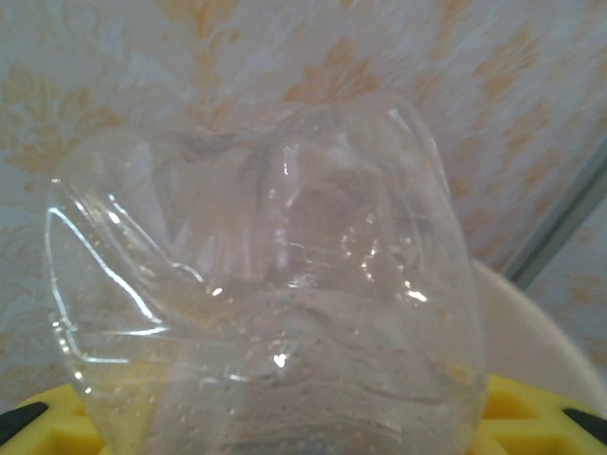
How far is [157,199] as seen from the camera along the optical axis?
18.9 cm

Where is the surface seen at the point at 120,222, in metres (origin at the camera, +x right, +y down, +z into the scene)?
(-0.091, -0.003, 0.189)

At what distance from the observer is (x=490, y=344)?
0.908 feet

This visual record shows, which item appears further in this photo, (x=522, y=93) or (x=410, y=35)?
(x=522, y=93)

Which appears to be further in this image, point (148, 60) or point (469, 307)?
point (469, 307)

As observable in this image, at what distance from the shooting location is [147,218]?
0.19 meters

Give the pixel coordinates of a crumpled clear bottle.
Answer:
[276,285]

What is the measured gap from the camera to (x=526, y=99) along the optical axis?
300 millimetres

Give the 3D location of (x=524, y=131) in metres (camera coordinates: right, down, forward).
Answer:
(0.202, -0.087, 0.332)

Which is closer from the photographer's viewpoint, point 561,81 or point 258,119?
point 258,119

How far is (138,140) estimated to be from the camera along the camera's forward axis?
0.570ft

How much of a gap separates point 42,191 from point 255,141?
10.3 cm

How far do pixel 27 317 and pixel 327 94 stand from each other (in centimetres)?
21.5

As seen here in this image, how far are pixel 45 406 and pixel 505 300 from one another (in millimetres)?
271

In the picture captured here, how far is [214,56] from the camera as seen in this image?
166 mm

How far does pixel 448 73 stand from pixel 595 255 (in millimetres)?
421

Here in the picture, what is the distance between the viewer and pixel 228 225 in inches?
8.21

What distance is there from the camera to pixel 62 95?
0.487 ft
